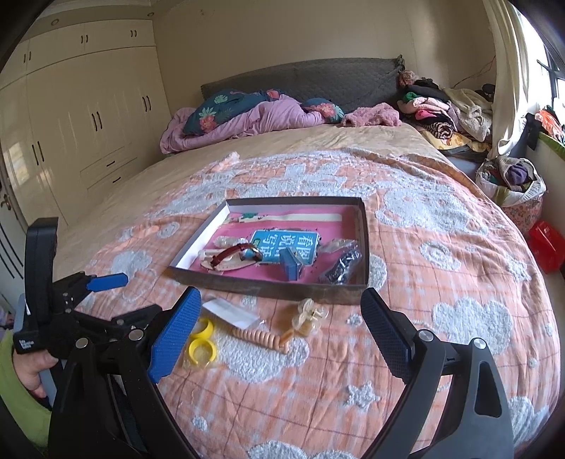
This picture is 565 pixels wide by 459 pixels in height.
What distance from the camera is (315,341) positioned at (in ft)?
0.76

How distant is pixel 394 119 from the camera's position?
1.17 m

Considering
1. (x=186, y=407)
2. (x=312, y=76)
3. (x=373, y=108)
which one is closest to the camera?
(x=186, y=407)

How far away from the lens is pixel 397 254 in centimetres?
30.4

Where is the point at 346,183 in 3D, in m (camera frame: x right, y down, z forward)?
(0.177, -0.130, 0.550)

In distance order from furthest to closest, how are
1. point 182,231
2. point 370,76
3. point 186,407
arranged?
point 370,76 → point 182,231 → point 186,407

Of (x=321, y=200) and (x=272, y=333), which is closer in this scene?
(x=272, y=333)

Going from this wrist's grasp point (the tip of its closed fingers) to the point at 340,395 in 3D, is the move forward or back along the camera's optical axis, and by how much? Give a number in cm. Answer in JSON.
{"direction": "forward", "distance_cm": 3.8}

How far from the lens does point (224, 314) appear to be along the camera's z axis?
0.824 feet

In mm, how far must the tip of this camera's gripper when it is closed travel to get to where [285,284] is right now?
135

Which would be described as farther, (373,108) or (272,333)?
(373,108)

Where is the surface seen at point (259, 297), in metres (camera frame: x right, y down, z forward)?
(-0.030, 0.093, 0.295)

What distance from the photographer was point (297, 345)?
233mm

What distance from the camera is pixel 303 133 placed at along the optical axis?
1.27 m

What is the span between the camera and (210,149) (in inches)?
52.74

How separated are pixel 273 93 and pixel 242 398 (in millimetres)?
2024

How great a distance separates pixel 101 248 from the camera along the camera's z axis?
49.1 centimetres

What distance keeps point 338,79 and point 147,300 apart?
211.9 centimetres

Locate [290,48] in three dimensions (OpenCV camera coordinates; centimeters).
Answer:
(10.3, -189.9, 165.1)

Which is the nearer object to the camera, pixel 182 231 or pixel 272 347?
pixel 272 347

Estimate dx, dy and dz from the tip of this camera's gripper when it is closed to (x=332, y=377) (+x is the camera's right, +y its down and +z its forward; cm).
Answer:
(5.4, 11.9, 5.9)

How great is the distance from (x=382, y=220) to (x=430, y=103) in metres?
1.44

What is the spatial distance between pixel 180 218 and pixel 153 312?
1.269 feet

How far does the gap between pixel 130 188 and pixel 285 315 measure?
1.22 m

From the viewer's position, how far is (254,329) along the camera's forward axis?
0.25m

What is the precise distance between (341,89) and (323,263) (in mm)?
1929

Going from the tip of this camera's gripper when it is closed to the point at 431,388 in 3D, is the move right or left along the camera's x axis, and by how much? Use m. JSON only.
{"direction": "right", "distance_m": 0.045}
